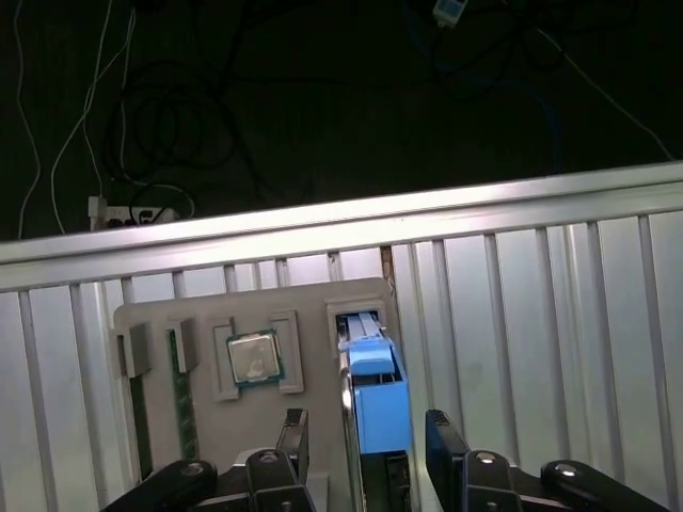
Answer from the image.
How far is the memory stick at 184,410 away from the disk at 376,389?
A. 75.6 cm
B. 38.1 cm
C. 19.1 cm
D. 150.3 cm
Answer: C. 19.1 cm
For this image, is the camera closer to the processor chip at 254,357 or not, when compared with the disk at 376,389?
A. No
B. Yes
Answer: A. No
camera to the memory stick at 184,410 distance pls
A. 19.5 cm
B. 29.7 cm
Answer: B. 29.7 cm
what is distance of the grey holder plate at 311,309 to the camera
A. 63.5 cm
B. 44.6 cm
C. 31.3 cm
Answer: C. 31.3 cm
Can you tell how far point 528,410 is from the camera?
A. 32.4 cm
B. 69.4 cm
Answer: A. 32.4 cm
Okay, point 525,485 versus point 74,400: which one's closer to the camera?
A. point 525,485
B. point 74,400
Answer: A. point 525,485
